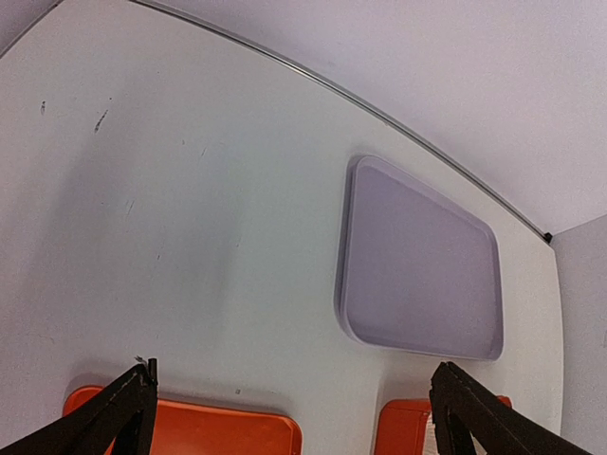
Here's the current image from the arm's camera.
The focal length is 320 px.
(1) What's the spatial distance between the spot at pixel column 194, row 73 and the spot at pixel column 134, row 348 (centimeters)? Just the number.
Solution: 27.9
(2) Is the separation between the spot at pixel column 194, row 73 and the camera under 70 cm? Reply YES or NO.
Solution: YES
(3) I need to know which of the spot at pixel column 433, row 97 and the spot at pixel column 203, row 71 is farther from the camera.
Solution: spot at pixel column 433, row 97
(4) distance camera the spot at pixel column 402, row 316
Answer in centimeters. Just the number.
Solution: 33.0
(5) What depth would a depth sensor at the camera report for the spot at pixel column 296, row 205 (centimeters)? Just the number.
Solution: 31.8
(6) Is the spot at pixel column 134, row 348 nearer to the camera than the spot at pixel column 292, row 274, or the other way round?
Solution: spot at pixel column 134, row 348
